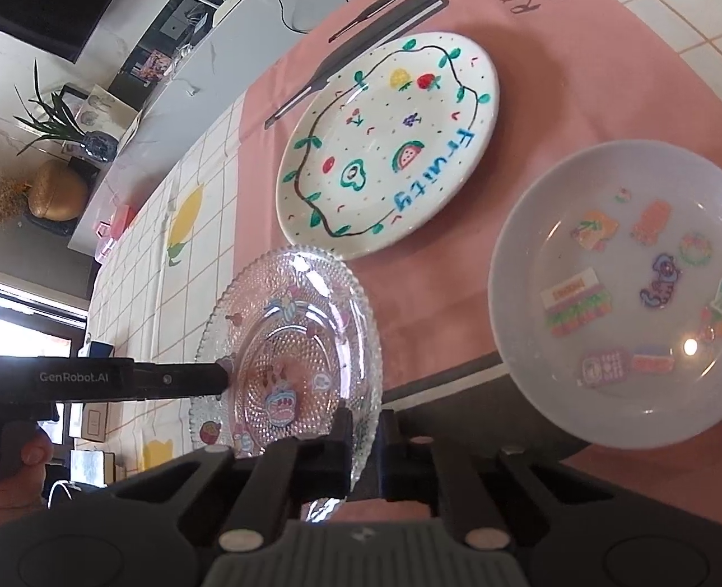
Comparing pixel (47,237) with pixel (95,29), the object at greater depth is pixel (47,237).
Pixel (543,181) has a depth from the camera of 5.2 inches.
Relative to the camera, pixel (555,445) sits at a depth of 4.8 inches.
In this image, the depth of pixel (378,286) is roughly 7.5 inches.
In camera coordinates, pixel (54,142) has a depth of 61.9 inches.
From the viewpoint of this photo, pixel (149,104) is 55.3 inches away.
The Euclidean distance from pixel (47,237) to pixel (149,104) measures 47.5 inches.
